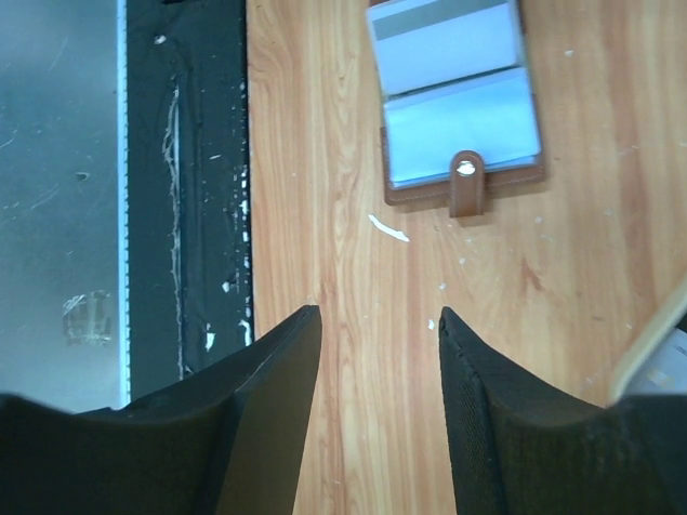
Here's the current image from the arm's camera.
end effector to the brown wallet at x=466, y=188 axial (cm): 13.0
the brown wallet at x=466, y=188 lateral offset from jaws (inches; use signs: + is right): +1.9
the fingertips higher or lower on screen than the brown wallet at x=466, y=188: lower
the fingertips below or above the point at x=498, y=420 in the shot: above
